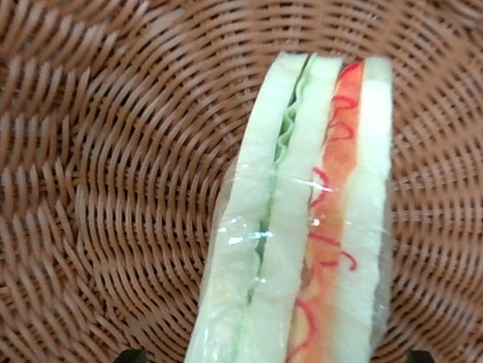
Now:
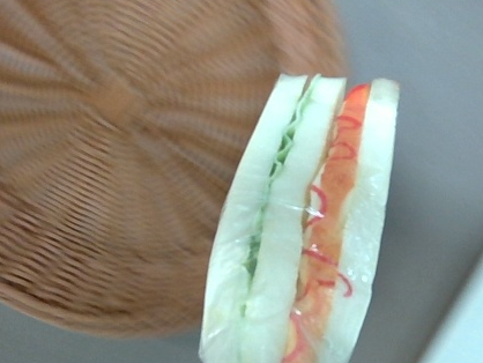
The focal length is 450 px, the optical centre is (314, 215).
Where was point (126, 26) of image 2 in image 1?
hidden
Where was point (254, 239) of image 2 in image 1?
moved
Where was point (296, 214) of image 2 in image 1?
moved
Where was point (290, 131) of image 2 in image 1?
moved
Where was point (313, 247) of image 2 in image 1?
moved
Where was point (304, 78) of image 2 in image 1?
moved
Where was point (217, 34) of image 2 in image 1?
[465, 173]
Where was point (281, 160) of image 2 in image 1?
moved
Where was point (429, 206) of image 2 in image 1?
out of view
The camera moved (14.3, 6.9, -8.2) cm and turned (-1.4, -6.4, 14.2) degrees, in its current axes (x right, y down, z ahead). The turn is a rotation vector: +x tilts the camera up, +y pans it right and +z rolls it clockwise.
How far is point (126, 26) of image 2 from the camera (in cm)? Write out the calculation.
Same point in image 1: hidden, so can't triangulate
Estimated depth ~ 28.2 cm
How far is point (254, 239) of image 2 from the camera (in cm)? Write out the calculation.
Same point in image 1: it moved, so can't triangulate
Estimated depth ~ 12.1 cm
